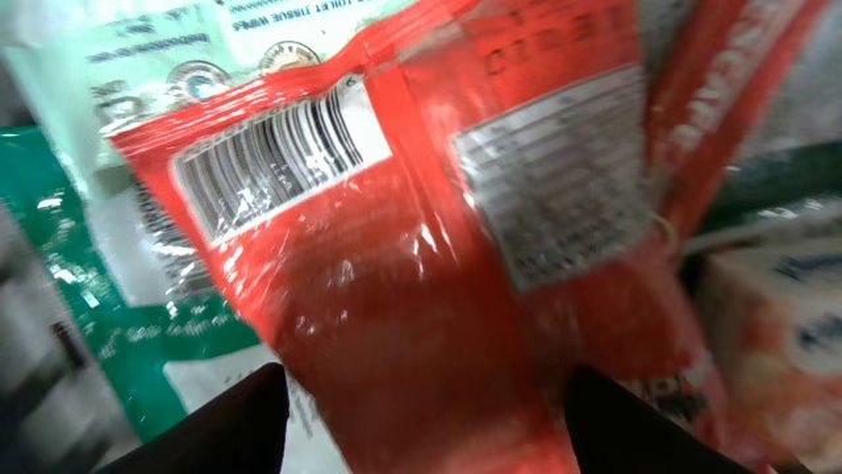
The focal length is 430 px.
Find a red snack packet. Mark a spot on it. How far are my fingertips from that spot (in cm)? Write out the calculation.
Where the fingertips would meet: at (420, 389), depth ~ 9.5 cm
Red snack packet: at (401, 195), depth ~ 8.4 cm
Ahead = object depth - fingertip depth = 8.4 - 9.5 = -1.1 cm
Right of the fingertips ~ -0.4 cm
Down from the fingertips ~ -4.2 cm
Distance = sqrt(ahead**2 + right**2 + down**2) = sqrt((-1.1)**2 + (-0.4)**2 + (-4.2)**2) = 4.4 cm
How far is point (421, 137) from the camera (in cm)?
8.1
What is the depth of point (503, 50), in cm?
7.8
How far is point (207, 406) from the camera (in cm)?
7.2
